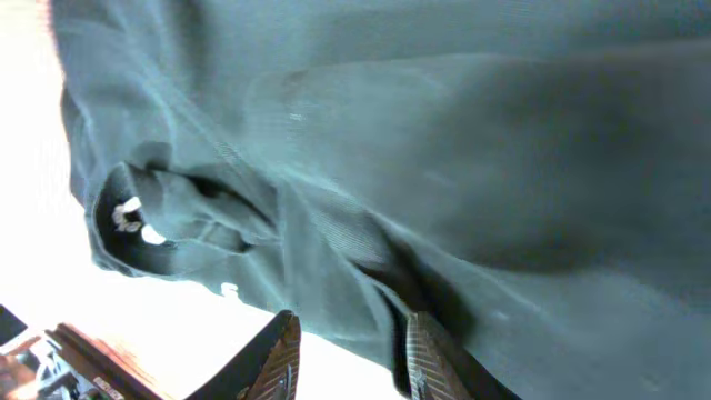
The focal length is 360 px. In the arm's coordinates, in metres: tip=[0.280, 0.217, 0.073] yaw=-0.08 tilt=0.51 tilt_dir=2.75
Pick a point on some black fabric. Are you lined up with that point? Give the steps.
Black fabric: pixel (446, 167)
Where the gripper would land: (429, 241)
Error right in the image ≈ 0.004 m
Error up in the image ≈ 0.032 m
Image right, in the arm's axes = (cos(yaw), sin(yaw)) = (cos(-0.08), sin(-0.08)) = (0.997, -0.080)
Image up, in the arm's axes = (-sin(yaw), cos(yaw)) = (0.080, 0.997)
Move = error right × image right + error up × image up = 0.004 × (0.997, -0.080) + 0.032 × (0.080, 0.997) = (0.007, 0.032) m
Goal = tip + move = (0.280, 0.217) + (0.007, 0.032) = (0.287, 0.249) m
Distance to move = √(0.007² + 0.032²) = 0.033 m
Lined up (within 0.02 m)? 0.033 ≥ 0.02, so no
